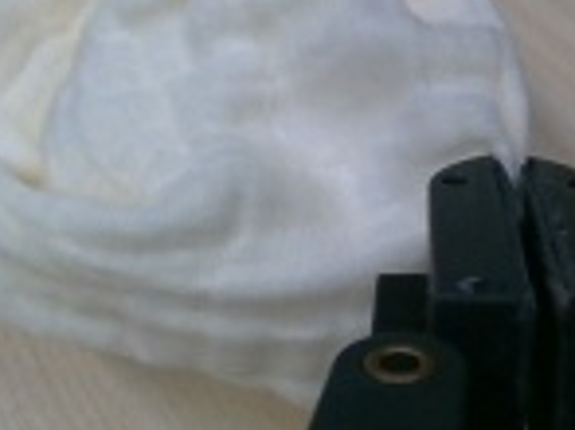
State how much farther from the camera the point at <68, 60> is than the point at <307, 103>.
1.4 inches
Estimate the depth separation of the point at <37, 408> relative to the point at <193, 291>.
2.3 inches
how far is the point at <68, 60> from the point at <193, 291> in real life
2.2 inches
